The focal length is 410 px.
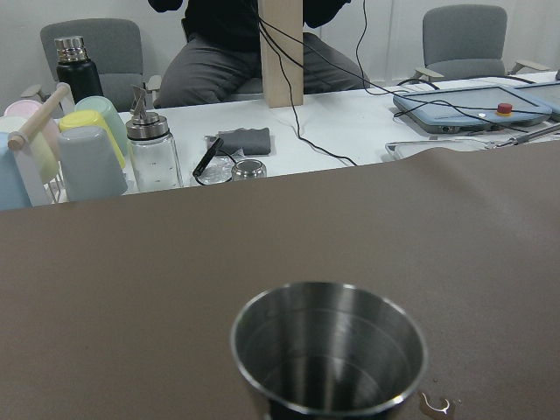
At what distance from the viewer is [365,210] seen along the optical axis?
42.6cm

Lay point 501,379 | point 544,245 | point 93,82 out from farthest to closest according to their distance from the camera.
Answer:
point 93,82 → point 544,245 → point 501,379

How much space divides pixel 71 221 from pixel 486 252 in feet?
1.335

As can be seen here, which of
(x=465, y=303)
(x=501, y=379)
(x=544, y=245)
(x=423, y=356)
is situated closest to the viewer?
(x=423, y=356)

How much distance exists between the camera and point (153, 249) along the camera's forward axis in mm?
379

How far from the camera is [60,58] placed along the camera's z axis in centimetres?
72.6

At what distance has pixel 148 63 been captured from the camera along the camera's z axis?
2.102 meters

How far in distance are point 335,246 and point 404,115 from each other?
70.3cm

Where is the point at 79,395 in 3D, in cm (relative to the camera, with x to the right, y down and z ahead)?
(-12.5, 11.5, 25.3)

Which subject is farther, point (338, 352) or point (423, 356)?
point (338, 352)

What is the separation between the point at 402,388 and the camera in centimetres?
16.9

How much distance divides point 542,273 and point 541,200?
130mm

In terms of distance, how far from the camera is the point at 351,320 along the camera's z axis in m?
0.192

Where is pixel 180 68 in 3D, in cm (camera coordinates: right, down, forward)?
(-28.9, -41.6, 117.8)

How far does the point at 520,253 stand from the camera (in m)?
0.359

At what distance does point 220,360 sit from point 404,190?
0.287 metres

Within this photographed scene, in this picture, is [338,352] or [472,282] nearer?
[338,352]

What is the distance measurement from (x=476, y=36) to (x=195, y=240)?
2.055 m

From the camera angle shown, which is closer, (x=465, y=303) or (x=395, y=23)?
(x=465, y=303)

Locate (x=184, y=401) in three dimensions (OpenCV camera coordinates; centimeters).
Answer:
(-5.9, 11.5, 24.8)

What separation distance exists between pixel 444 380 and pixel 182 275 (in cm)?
21.5

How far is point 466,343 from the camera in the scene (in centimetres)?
27.8

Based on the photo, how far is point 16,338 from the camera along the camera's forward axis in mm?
293
